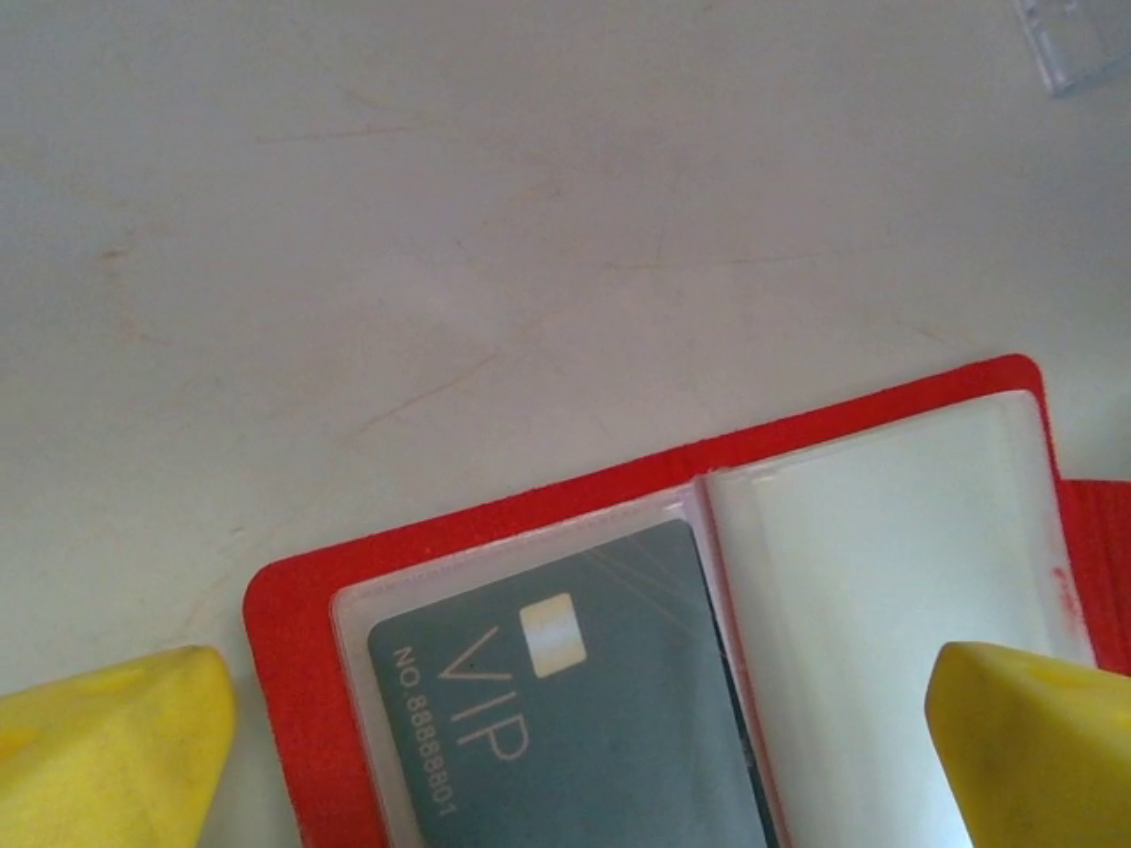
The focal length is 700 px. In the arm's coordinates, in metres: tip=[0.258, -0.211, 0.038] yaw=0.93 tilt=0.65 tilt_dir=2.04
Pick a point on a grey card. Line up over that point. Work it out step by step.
Grey card: at (566, 709)
Going straight down, the gripper lands at: (545, 658)
Offset right in the image ~ 0.003 m
Offset up in the image ~ -0.008 m
Image right, in the arm's axes = (cos(yaw), sin(yaw)) = (cos(0.93), sin(0.93)) = (0.598, 0.802)
Image up, in the arm's axes = (-sin(yaw), cos(yaw)) = (-0.802, 0.598)
Move = offset right * image right + offset up * image up = 0.003 * (0.598, 0.802) + (-0.008) * (-0.802, 0.598) = (0.008, -0.002) m
Target = tip + move = (0.258, -0.211) + (0.008, -0.002) = (0.266, -0.213) m
Distance to move = sqrt(0.008**2 + (-0.002)**2) = 0.008 m
Lined up before moving (within 0.02 m)? 0.008 < 0.02, so yes
